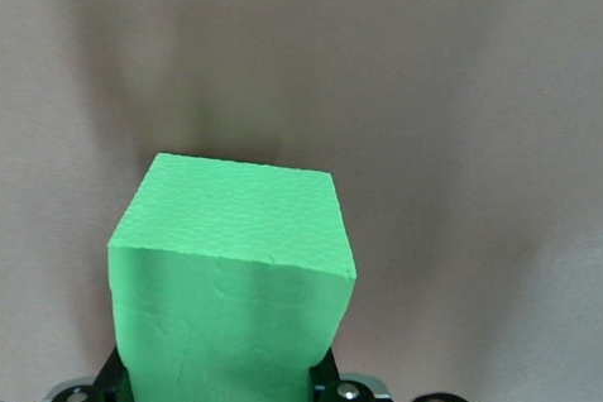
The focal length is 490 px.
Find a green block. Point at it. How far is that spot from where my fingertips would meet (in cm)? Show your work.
Where the fingertips would meet: at (224, 348), depth ≈ 16.4 cm
Green block: at (233, 268), depth ≈ 11.1 cm
Ahead = object depth - fingertip depth = 11.1 - 16.4 = -5.3 cm
Right of the fingertips ≈ 0.5 cm
Down from the fingertips ≈ -3.7 cm
Straight-line distance = √(ahead² + right² + down²) = √((-5.3)² + 0.5² + (-3.7)²) = 6.5 cm
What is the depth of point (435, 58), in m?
0.165
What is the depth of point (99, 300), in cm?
19.7
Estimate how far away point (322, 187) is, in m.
0.154
